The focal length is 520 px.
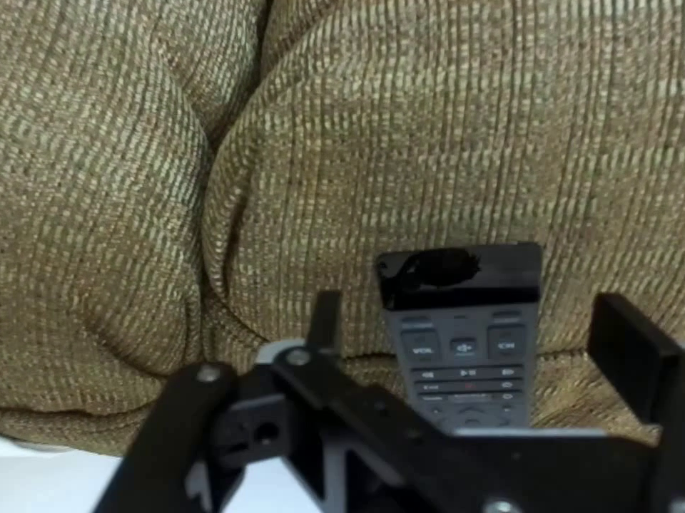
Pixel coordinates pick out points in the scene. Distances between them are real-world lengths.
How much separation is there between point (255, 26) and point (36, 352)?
16.8cm

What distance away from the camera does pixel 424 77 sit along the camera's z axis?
0.557 ft

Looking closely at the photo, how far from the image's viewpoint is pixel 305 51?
7.56 inches

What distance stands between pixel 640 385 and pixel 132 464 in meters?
0.118

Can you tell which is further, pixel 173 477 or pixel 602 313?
pixel 602 313

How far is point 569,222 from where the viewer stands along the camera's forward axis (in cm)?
17.0

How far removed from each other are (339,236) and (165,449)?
107 mm

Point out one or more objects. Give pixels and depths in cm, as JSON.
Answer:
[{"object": "black remote", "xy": [466, 335], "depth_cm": 15.3}]

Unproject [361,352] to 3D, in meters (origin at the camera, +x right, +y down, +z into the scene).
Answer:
(0.008, 0.038, 0.206)

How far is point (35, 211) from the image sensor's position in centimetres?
18.4

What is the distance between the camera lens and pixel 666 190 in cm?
16.4

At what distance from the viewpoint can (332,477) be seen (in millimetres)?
100

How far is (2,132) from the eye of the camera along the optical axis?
0.180 m

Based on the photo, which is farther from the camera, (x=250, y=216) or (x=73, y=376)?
(x=73, y=376)

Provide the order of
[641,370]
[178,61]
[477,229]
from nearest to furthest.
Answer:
[641,370], [477,229], [178,61]

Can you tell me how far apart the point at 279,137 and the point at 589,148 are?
0.101 m

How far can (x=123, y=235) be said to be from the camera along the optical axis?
19.4 cm

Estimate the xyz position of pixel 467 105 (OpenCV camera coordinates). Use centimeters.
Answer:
(4.0, -4.8, 16.6)
